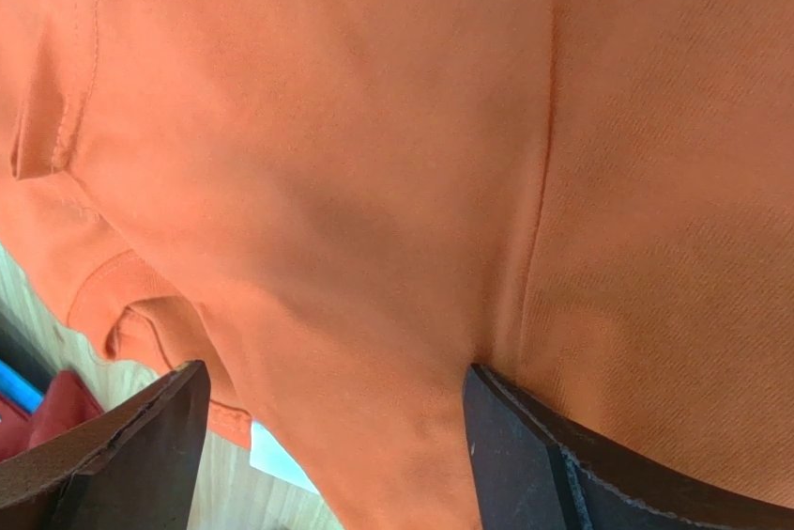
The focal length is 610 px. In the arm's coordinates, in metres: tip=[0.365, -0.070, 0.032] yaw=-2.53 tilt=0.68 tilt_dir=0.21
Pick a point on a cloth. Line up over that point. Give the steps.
Cloth: pixel (367, 241)
Spot straight below the gripper: (371, 350)
Gap right in the picture ≈ -0.005 m
Gap up in the picture ≈ 0.030 m
Picture right, in the arm's axes = (cos(yaw), sin(yaw)) = (cos(-2.53), sin(-2.53)) = (-0.819, -0.574)
Picture up, in the arm's axes = (-sin(yaw), cos(yaw)) = (0.574, -0.819)
Move = gap right × picture right + gap up × picture up = -0.005 × (-0.819, -0.574) + 0.030 × (0.574, -0.819) = (0.021, -0.022) m
Target = tip + move = (0.365, -0.070) + (0.021, -0.022) = (0.386, -0.092) m
Length of the move = √(0.021² + (-0.022)²) = 0.030 m
Lined up already (within 0.02 m)? 0.030 ≥ 0.02, so no
